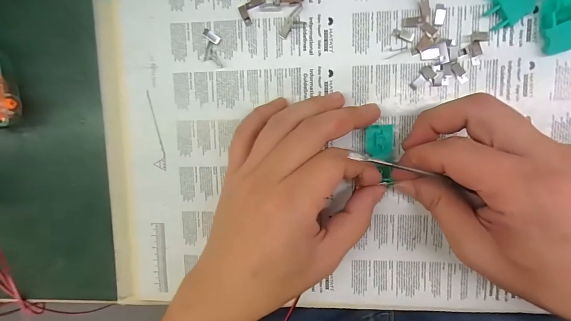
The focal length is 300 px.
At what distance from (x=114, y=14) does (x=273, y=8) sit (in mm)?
119

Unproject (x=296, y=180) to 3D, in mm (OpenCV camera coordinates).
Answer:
(6, 11, 160)

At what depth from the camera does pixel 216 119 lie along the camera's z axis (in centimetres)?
22.4

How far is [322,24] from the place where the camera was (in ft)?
0.68

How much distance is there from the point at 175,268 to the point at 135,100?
0.13 m

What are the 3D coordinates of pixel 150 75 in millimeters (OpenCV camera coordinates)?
(-101, -63, 224)

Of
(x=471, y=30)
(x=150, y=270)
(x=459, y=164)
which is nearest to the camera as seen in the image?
(x=459, y=164)

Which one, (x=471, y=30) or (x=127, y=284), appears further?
(x=127, y=284)

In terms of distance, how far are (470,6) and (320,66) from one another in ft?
0.34

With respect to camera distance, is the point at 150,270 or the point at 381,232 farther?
the point at 150,270

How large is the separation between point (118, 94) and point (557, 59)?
12.04 inches

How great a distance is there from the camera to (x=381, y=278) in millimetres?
222

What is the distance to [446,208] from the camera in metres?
0.18

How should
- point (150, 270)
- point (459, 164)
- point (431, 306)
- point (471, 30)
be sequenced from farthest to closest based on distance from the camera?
point (150, 270) > point (431, 306) > point (471, 30) > point (459, 164)

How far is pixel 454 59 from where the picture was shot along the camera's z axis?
0.20m

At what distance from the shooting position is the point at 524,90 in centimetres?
19.8

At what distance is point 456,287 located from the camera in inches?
8.52

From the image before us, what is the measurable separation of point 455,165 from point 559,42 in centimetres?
11.6

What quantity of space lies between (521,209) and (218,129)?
0.19 metres

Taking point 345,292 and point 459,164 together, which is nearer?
point 459,164

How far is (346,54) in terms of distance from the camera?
0.683 feet

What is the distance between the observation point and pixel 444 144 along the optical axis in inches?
6.55

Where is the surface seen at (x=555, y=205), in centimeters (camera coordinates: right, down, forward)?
(11.9, 2.0, 13.2)
